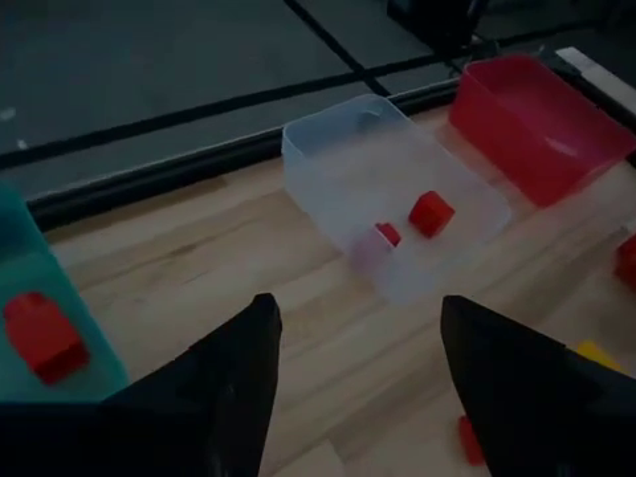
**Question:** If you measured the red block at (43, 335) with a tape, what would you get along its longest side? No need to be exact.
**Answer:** 6 cm.

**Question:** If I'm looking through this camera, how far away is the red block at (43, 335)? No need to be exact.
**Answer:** 27 cm.

